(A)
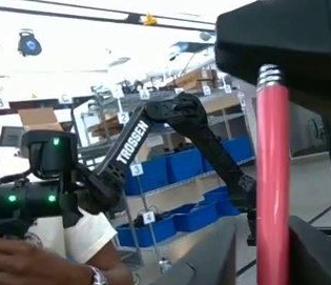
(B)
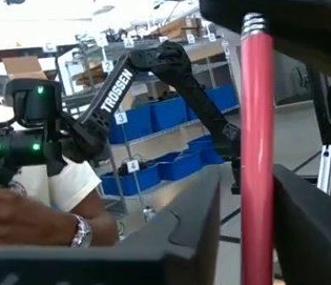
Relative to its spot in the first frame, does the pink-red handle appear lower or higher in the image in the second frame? Higher
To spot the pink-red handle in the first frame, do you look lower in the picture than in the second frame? Yes
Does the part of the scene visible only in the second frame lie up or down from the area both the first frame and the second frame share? Down
